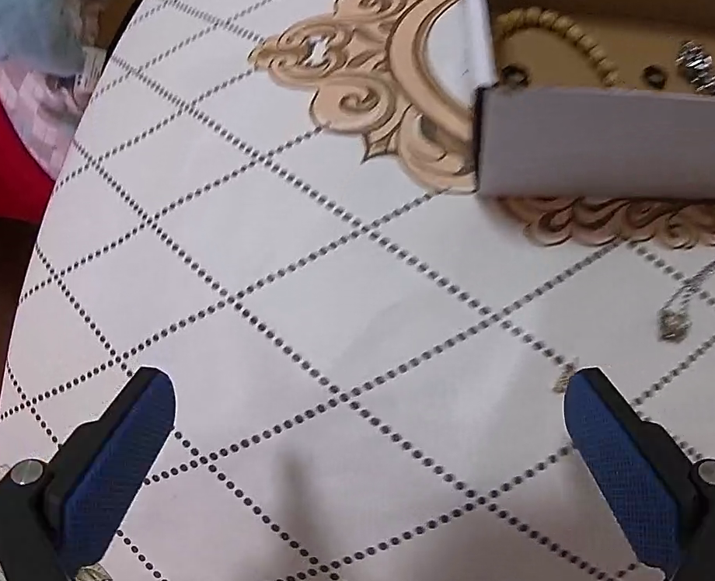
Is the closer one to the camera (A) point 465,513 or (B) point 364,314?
(A) point 465,513

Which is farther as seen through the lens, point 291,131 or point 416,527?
point 291,131

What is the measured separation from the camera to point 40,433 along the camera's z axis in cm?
19.0

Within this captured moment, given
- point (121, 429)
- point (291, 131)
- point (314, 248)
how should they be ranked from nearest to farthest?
point (121, 429), point (314, 248), point (291, 131)

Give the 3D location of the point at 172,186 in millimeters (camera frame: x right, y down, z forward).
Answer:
(-90, -49, 217)

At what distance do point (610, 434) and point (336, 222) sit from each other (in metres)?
0.138

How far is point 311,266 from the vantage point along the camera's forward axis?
7.54 inches

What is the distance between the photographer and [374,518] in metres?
0.159

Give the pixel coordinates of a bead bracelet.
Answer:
(563, 22)

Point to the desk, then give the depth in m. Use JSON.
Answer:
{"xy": [286, 296], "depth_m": 0.189}

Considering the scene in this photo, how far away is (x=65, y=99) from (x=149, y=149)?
22.2 centimetres

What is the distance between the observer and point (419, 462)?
16.2 cm

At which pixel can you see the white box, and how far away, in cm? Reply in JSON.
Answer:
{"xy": [659, 140], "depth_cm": 13.2}

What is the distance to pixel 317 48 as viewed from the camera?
228 mm

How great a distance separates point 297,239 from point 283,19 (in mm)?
142

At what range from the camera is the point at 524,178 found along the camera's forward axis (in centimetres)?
16.7

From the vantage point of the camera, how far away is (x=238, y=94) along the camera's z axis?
22.7 centimetres

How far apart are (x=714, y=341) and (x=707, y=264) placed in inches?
1.29

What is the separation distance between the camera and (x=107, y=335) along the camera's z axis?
199 mm

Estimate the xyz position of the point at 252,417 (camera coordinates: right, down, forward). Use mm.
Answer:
(-40, 50, 177)
